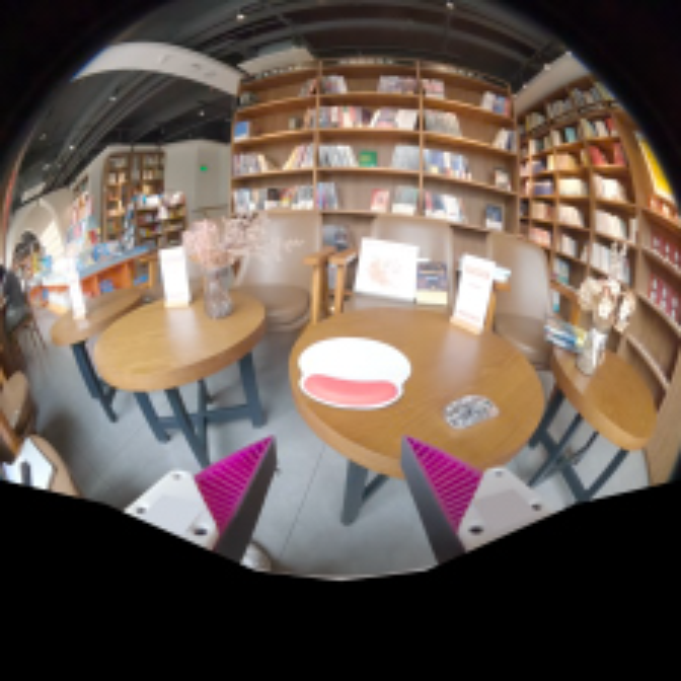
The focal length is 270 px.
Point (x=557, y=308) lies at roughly 8 ft from the camera.
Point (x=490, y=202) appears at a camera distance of 6 ft.
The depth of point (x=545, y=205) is 8 ft.
